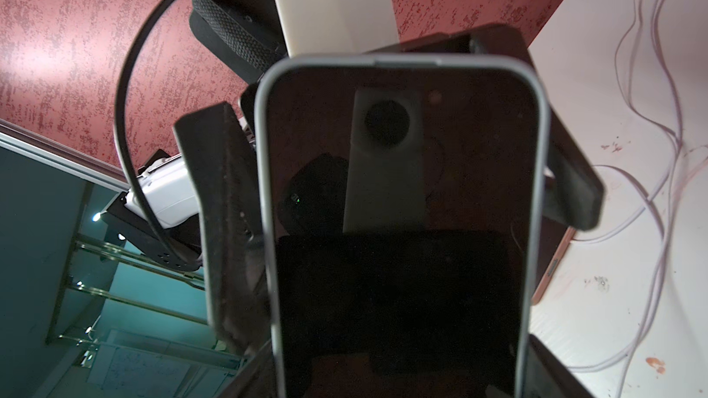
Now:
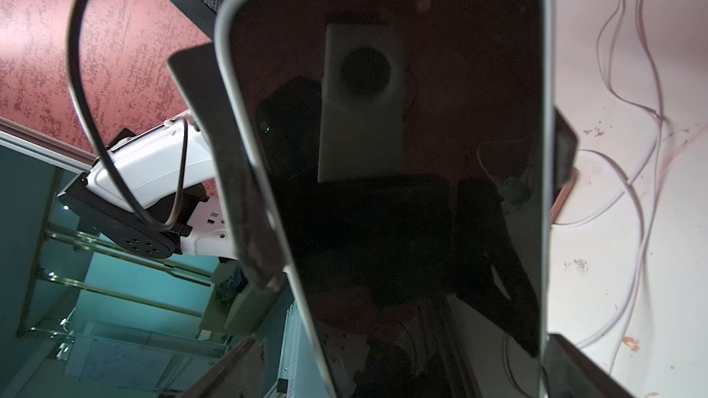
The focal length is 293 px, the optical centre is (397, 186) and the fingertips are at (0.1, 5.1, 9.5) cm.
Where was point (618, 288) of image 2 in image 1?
[641, 307]
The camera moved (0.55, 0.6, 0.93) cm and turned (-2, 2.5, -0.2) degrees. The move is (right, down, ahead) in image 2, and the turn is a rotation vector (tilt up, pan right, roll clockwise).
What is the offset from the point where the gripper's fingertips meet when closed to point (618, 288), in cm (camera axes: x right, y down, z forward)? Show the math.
In image 1: (641, 307)
Lens distortion: small
Corrected for the turn = (641, 307) rotated by (2, -2.5, 0.2) degrees = (617, 292)
Disparity in y = 292 − 288 = 4 px, too small to triangulate
Depth by eye ≈ 26.7 cm
Right of the camera ≈ 20.3 cm
Down from the camera ≈ 8.7 cm
From the fingertips = (right, down, depth) − fingertips = (20.3, 8.7, 26.7) − (0.1, 5.1, 9.5) = (20.2, 3.6, 17.2) cm
Between the fingers? no
